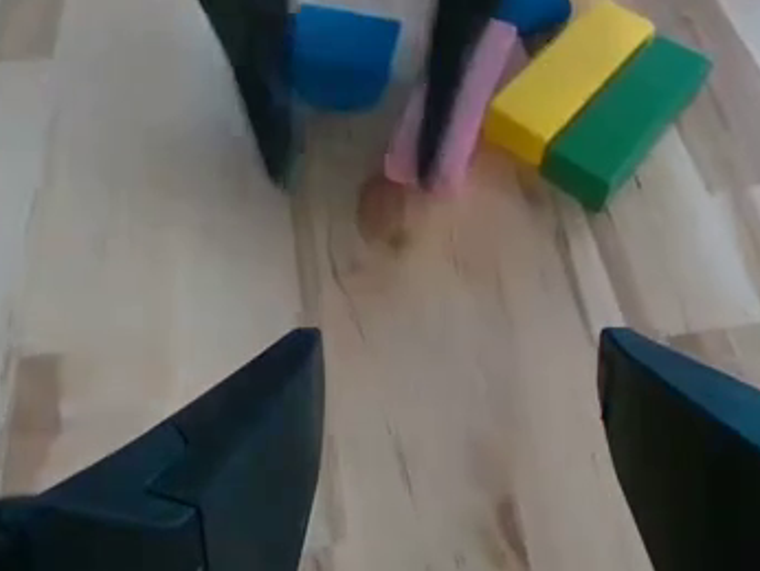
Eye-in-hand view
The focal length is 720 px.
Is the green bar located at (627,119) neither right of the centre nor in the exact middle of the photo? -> no
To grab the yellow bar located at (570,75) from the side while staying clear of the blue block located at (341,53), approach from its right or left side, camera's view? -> right
